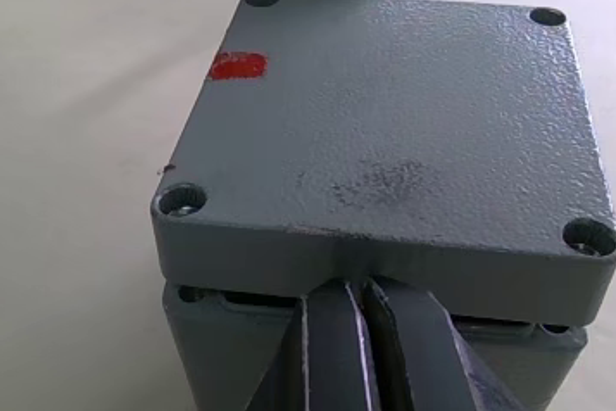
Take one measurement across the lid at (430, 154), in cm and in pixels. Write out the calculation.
Real span ≈ 6.7 cm
Endpoints: (185, 129), (602, 173)
Span in the image = √((602 − 185)² + (173 − 129)²) = 419 px
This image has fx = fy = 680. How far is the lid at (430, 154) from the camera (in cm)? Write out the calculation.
Depth = focal length × real span ÷ span in the image = 680 × 6.7 ÷ 419 = 10.9 cm
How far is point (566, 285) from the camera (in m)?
0.094
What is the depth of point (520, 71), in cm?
12.3
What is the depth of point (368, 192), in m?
0.100
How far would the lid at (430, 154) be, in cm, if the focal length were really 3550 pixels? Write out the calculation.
Depth = focal length × real span ÷ span in the image = 3550 × 6.7 ÷ 419 = 56.8 cm
